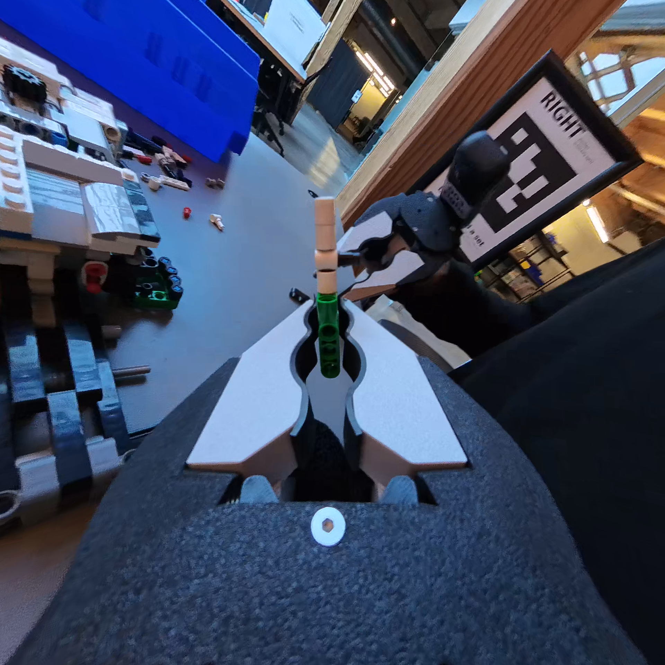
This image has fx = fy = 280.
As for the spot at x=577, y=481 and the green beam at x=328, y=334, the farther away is the spot at x=577, y=481.
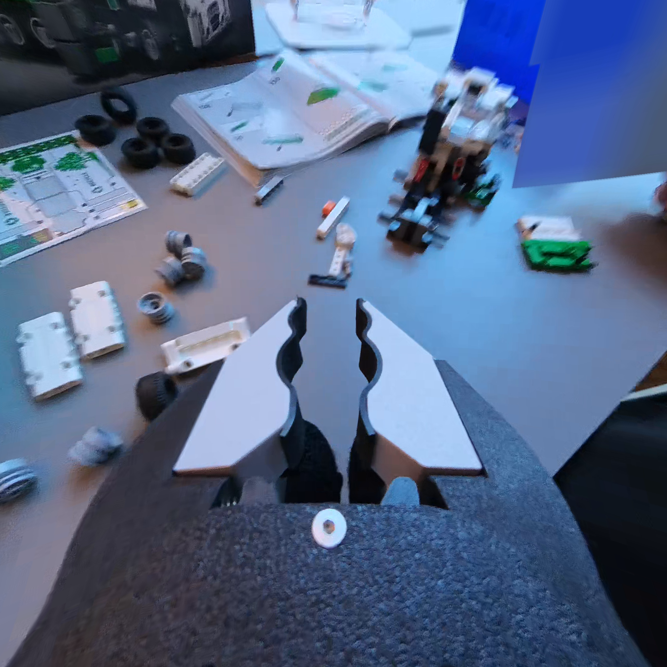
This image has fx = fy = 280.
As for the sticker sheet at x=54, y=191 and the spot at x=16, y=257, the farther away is the sticker sheet at x=54, y=191.
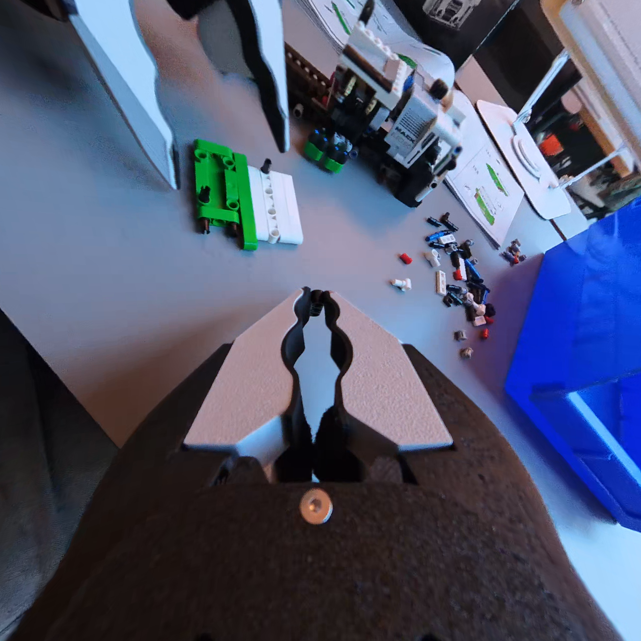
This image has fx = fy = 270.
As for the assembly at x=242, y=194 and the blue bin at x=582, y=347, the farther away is the blue bin.
